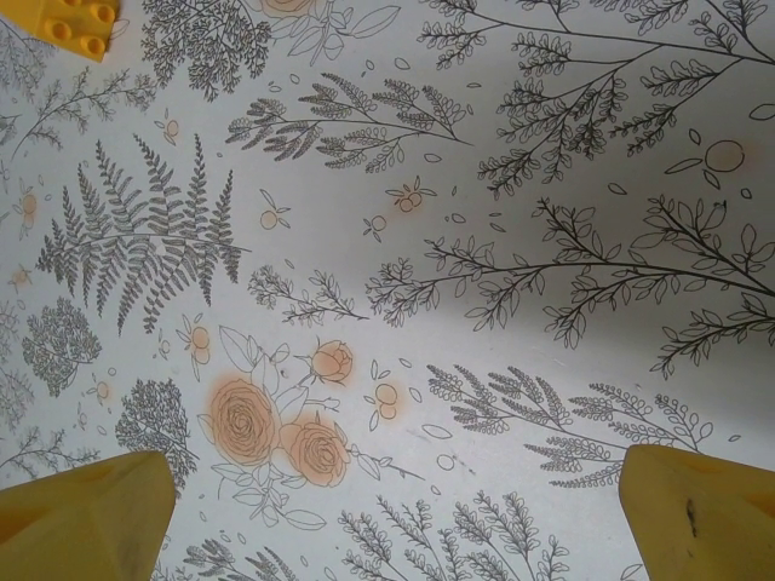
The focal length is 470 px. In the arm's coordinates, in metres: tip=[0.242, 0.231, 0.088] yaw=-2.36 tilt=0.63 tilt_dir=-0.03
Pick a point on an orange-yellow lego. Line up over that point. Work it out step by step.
Orange-yellow lego: pixel (76, 24)
Spot straight below the gripper: (495, 393)
Error right in the image ≈ -0.194 m
Error up in the image ≈ 0.168 m
Image right, in the arm's axes = (cos(yaw), sin(yaw)) = (cos(-2.36), sin(-2.36)) = (-0.710, -0.704)
Image up, in the arm's axes = (-sin(yaw), cos(yaw)) = (0.704, -0.710)
Move = error right · image right + error up · image up = -0.194 · (-0.710, -0.704) + 0.168 · (0.704, -0.710) = (0.256, 0.017) m
New position = tip + move = (0.242, 0.231) + (0.256, 0.017) = (0.498, 0.248) m
Distance to move = √(0.256² + 0.017²) = 0.257 m
Lined up before moving (within 0.02 m)? 0.257 ≥ 0.02, so no
